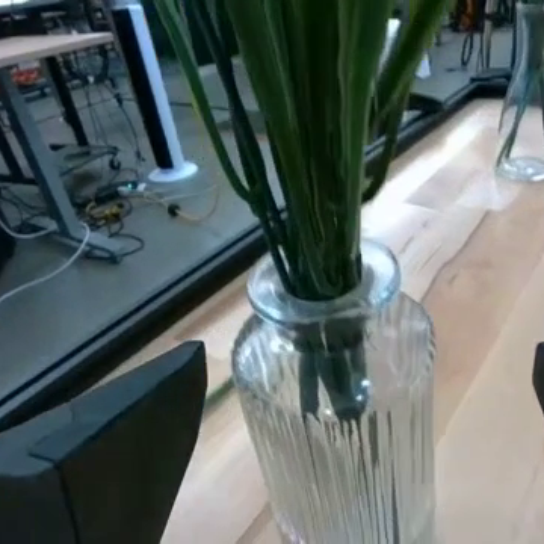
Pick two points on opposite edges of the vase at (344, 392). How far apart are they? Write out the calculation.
True span ≈ 4.6 cm
Edges: (239, 392), (431, 392)
Span in the image = 431 − 239 = 192 px
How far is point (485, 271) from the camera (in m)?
0.332
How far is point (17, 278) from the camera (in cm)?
208.6
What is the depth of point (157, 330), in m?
0.311
